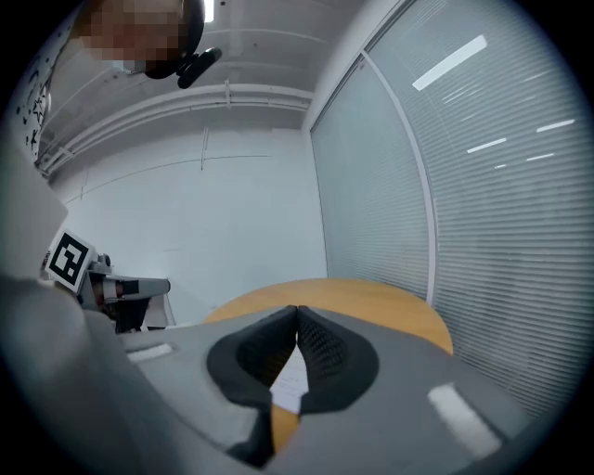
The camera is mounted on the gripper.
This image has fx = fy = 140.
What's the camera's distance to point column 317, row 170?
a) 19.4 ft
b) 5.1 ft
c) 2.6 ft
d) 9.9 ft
b
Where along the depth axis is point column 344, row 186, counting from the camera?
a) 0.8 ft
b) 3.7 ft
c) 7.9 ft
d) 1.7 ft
b
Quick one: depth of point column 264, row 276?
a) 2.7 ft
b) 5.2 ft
b
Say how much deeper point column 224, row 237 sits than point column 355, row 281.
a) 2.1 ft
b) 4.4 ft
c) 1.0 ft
a
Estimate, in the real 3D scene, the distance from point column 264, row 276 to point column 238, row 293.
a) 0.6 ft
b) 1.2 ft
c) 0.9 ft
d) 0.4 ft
b
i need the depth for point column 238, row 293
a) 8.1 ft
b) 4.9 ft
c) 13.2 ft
b
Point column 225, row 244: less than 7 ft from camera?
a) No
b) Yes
b
